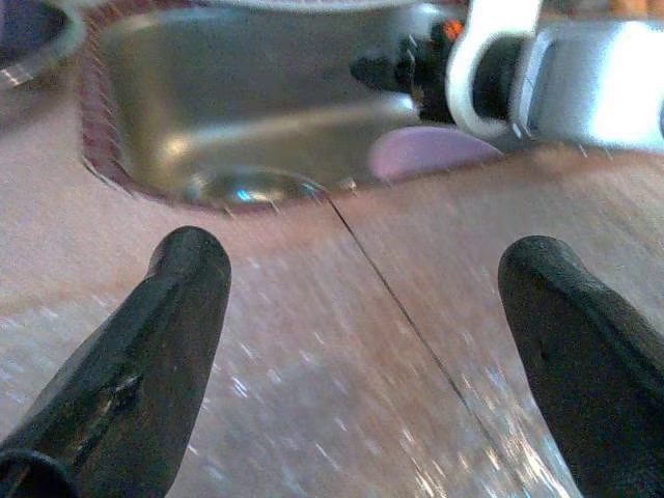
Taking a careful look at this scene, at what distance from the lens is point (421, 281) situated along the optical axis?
0.524ft

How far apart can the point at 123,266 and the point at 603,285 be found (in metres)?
0.149

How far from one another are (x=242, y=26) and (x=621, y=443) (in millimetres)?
452

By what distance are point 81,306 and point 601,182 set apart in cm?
23.8

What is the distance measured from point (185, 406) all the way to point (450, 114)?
22.6cm

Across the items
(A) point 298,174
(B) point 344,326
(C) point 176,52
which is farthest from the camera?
(A) point 298,174

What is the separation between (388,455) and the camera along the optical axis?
115mm

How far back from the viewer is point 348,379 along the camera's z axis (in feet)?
0.428

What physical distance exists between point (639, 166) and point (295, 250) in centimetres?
19.3

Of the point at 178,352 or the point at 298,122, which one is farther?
the point at 298,122

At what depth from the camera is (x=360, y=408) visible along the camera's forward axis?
0.124 meters

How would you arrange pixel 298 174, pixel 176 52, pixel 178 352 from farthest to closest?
pixel 298 174 → pixel 176 52 → pixel 178 352

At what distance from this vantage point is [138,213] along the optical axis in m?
0.176

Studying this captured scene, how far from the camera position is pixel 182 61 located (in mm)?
408

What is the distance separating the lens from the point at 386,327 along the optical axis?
14.5 centimetres

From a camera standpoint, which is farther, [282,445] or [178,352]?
[282,445]

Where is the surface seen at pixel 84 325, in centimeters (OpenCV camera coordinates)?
(-8.0, 2.5, 13.5)

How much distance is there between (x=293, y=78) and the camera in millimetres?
474

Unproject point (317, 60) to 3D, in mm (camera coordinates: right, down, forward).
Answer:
(-17, -212, 472)

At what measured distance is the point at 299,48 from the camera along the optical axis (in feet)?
1.486

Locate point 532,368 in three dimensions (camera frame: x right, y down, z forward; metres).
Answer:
(0.043, 0.026, 0.090)

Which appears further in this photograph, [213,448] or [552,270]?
[213,448]

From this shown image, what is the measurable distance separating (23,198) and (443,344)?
0.591 ft
